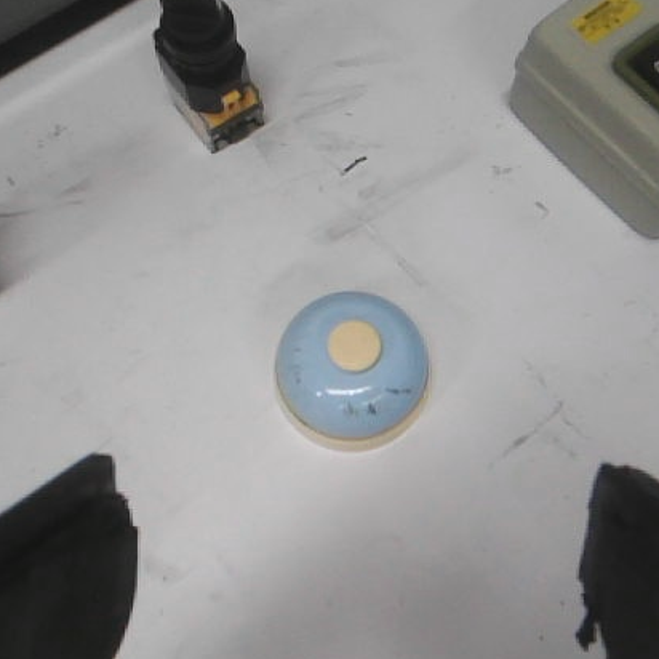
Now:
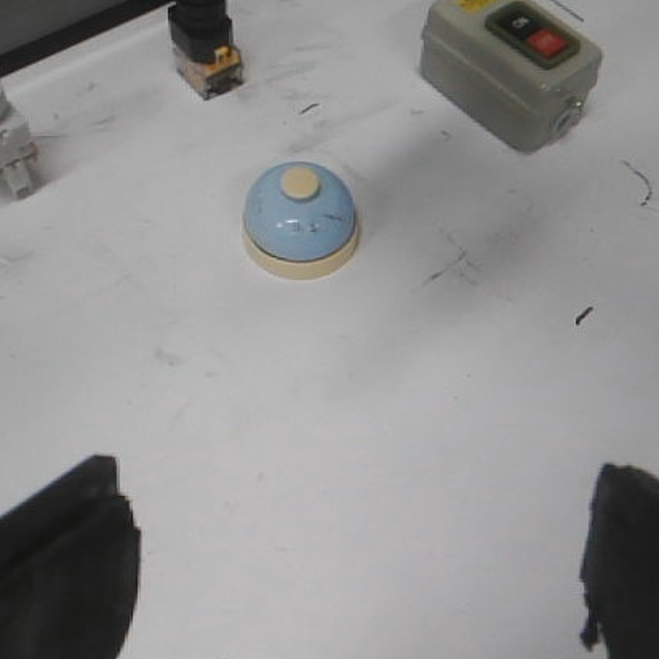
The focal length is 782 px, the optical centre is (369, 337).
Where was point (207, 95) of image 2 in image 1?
[214, 145]
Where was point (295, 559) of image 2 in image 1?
out of view
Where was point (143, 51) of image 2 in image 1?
[130, 70]
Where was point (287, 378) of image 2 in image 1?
[316, 608]
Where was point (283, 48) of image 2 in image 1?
[321, 63]
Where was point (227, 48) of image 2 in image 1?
[240, 91]
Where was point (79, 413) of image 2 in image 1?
hidden
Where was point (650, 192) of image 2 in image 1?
out of view
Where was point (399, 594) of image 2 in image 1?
out of view
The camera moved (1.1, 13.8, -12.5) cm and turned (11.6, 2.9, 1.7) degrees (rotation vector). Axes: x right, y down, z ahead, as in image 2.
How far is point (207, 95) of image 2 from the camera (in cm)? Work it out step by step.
Same point in image 1: (214, 145)
Lens distortion: small
Corrected for the turn = (214, 145) rotated by (-11.6, -2.9, -1.7) degrees = (174, 311)
Disparity in y = 311 - 95 = 216 px
Pixels from centre = 311 - 337 = -26 px
Depth = (focal length · move down - pixels from centre · move ahead) / disparity = (782 · 13.8 - (-26) · (-12.5)) / 216 = (10791.6 - 325) / 216 = 10466.6 / 216 = 48.5 cm
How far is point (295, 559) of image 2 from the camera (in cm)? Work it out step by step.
Same point in image 1: out of view, so can't triangulate
Depth by eye ≈ 34.2 cm
